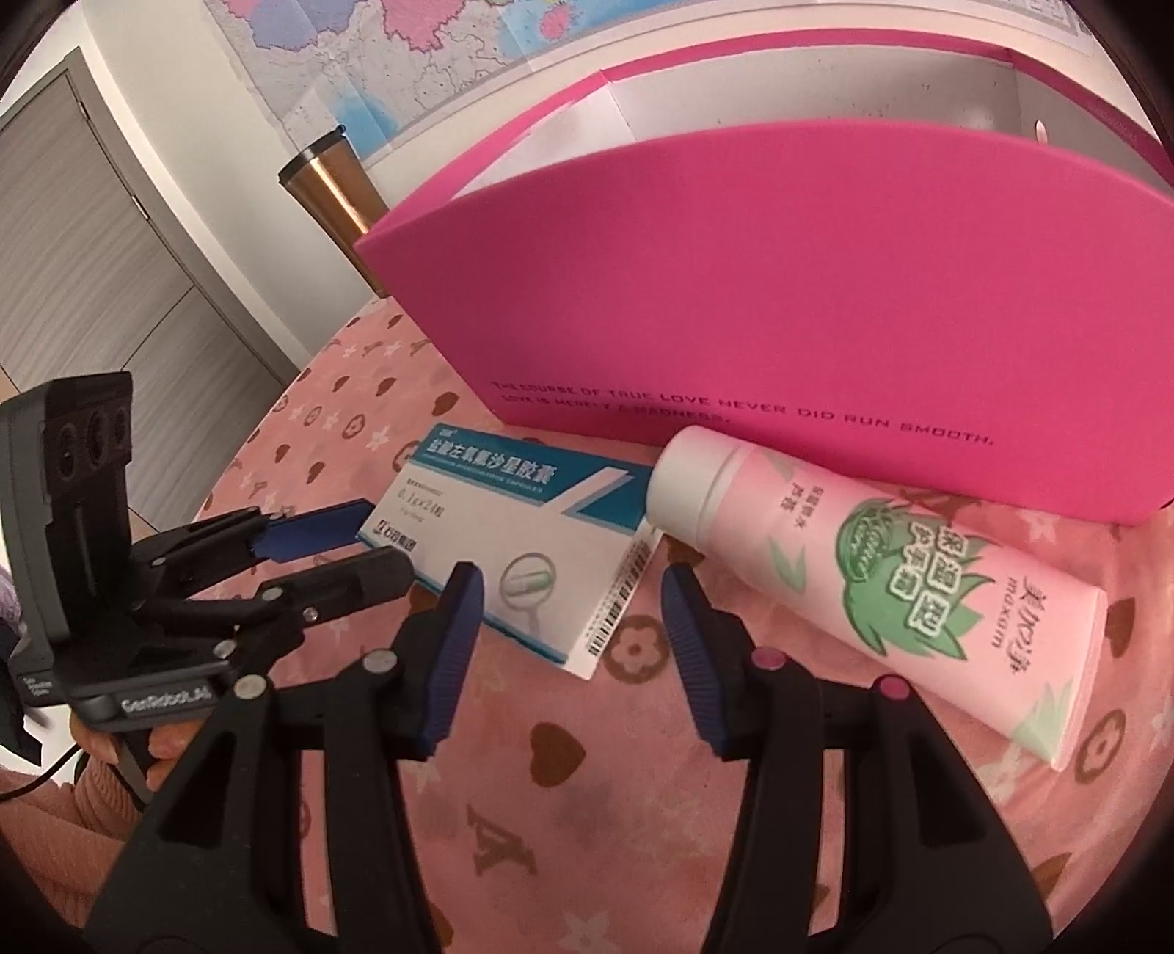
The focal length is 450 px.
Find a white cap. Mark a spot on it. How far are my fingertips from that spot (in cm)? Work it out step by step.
Where the fingertips would meet: at (572, 584), depth: about 12.9 cm
White cap: at (695, 459), depth: about 11.3 cm
Forward = object depth - fingertip depth = 11.3 - 12.9 = -1.6 cm
Right of the fingertips: about 3.1 cm
Down from the fingertips: about -3.7 cm
Distance = sqrt(forward^2 + right^2 + down^2) = sqrt((-1.6)^2 + 3.1^2 + (-3.7)^2) = 5.1 cm
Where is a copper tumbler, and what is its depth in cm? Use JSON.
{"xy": [323, 177], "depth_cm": 32.9}
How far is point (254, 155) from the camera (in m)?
0.534
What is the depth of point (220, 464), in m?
1.089
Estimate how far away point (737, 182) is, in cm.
6.7
